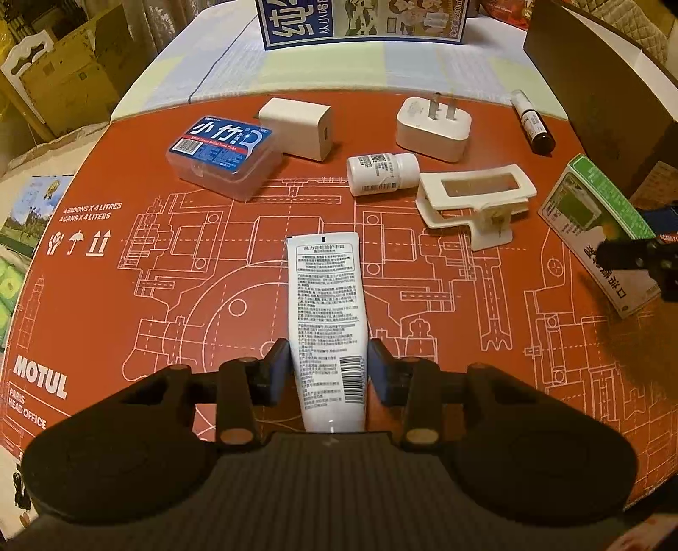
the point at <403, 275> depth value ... 19.0 cm.
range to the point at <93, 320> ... 18.4 cm.
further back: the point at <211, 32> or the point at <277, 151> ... The point at <211, 32>.
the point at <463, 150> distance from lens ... 22.3 cm.
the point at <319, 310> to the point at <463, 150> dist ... 17.2 cm.
